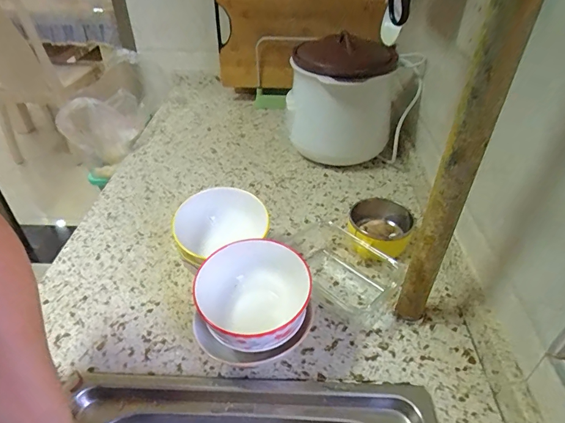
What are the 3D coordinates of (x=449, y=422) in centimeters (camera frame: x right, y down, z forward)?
(17.2, 21.9, 40.7)

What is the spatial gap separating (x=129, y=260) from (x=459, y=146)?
1.556 feet

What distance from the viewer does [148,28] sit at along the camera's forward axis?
102.4 centimetres

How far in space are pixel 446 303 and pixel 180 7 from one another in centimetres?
89.4

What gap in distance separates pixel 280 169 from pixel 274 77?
30.5 cm

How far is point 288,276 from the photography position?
1.524 ft

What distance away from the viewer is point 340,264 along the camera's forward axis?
580 mm

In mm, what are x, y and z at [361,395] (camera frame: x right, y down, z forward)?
(85, 200, 426)

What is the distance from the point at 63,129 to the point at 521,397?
88.7 cm

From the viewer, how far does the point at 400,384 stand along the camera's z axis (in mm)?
436

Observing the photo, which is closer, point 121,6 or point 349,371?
point 349,371

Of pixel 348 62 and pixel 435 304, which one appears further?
pixel 348 62

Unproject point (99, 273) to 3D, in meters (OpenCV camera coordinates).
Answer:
(-0.266, 0.090, 0.570)

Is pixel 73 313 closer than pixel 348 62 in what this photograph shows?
Yes

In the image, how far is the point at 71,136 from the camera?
82.0 cm

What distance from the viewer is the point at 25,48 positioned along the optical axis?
1.870 m

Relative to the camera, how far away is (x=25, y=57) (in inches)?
74.96

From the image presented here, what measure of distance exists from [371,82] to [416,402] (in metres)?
0.477

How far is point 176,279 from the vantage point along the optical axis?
1.846ft

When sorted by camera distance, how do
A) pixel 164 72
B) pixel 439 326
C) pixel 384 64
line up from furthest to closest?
1. pixel 164 72
2. pixel 384 64
3. pixel 439 326

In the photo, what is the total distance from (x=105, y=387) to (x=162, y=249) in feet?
0.745

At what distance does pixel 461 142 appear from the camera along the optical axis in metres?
0.341

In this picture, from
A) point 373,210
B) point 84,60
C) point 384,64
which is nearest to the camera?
point 373,210
